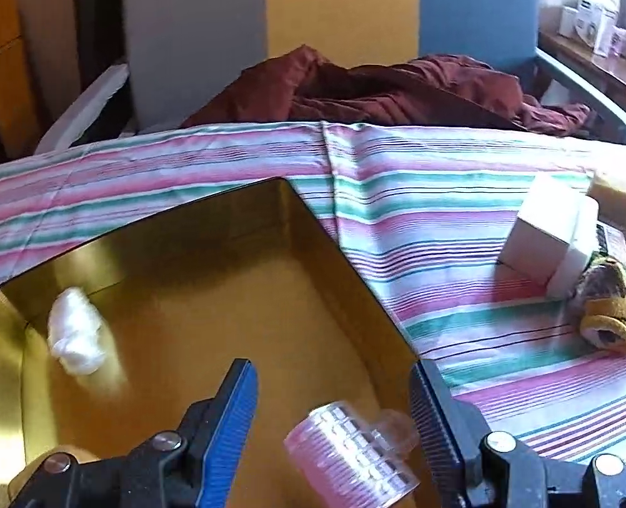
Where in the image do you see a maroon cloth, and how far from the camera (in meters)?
(378,85), 0.570 meters

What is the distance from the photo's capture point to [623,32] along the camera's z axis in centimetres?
91.4

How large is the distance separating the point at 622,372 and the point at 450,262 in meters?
0.178

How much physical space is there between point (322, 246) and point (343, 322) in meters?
0.057

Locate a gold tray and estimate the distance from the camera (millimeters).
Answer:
(192, 228), 305 millimeters

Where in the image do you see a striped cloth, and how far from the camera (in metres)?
(465, 203), 0.364 metres

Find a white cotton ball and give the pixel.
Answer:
(74, 332)

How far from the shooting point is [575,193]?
0.302 metres

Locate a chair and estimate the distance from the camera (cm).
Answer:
(330, 9), 80.0 cm

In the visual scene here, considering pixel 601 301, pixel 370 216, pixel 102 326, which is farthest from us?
pixel 370 216

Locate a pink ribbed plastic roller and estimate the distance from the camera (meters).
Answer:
(350,466), 0.165 meters

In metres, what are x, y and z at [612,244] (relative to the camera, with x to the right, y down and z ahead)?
(0.278, -0.011, 0.279)

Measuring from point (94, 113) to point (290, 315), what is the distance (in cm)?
71.5

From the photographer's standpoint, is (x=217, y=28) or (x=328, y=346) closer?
(x=328, y=346)

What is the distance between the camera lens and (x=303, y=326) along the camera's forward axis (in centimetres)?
27.2

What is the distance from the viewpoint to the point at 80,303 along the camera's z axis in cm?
25.1

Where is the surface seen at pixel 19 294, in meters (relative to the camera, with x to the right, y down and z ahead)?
(-0.252, 0.032, 0.258)

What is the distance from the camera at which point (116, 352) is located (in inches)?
10.21

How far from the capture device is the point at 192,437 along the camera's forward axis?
0.261ft

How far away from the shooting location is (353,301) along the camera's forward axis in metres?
0.251

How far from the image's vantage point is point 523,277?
0.295m

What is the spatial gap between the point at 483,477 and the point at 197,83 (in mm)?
1015
